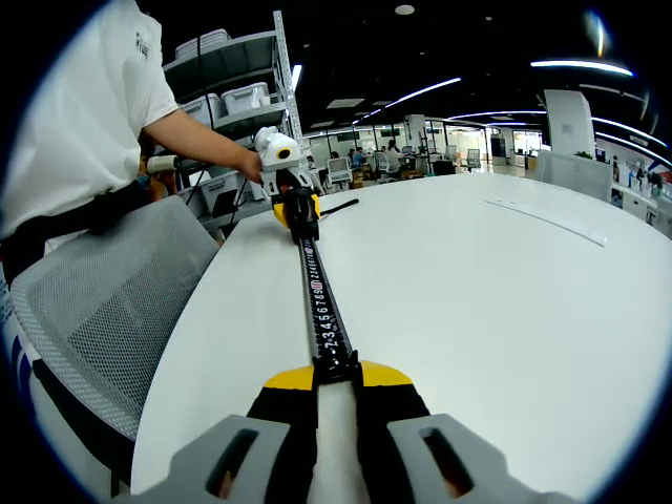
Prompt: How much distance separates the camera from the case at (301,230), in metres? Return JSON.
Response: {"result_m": 0.333}

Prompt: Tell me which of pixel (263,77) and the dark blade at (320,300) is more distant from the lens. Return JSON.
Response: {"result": "pixel (263,77)"}

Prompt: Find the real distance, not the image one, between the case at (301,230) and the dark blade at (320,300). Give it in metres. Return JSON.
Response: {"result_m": 0.175}

